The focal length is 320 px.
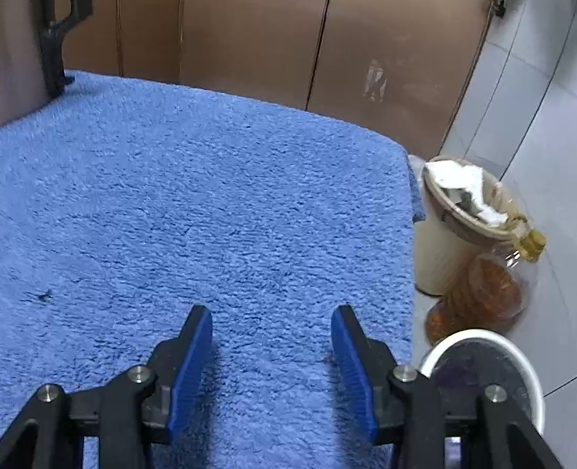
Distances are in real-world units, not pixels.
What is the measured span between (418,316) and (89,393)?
765mm

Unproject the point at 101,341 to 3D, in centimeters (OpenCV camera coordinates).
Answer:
(-8.5, 5.0, 12.3)

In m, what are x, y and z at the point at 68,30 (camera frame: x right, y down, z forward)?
(-0.239, -0.225, 0.234)

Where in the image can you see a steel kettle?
[1,40]

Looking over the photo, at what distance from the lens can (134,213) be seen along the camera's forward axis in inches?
7.16

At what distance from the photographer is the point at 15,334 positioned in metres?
0.111

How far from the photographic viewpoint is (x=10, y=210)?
6.38 inches

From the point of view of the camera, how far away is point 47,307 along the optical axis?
12.6 cm

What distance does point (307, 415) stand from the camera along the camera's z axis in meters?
0.119

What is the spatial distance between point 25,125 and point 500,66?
91.7 centimetres

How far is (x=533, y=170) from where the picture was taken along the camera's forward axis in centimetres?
60.0

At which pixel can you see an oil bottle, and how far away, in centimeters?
(490, 290), 53.2 centimeters

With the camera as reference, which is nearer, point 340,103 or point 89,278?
point 89,278

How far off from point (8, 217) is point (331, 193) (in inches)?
9.25

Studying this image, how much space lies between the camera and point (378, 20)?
2.306ft

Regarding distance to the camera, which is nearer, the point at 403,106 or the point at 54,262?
the point at 54,262

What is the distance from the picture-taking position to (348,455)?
0.107 metres

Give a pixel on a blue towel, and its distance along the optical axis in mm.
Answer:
(131, 212), 183 mm

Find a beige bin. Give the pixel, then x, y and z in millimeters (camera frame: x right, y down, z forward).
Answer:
[448, 243], at (349, 21, 633)

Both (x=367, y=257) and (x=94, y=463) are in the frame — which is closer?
(x=94, y=463)

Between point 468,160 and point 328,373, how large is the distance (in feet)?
2.694
